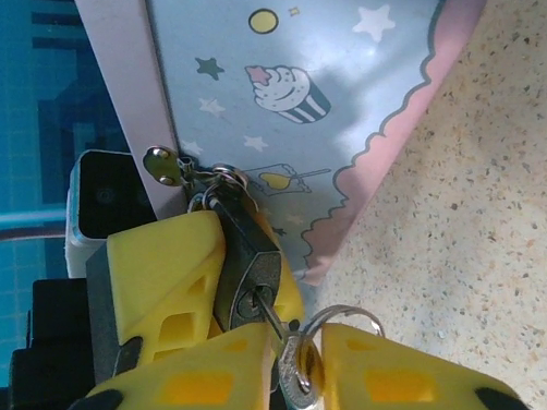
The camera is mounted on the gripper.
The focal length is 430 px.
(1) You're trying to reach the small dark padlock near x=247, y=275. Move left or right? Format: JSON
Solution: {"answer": "left"}
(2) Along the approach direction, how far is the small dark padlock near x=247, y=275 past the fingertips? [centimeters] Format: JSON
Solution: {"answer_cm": 2.0}
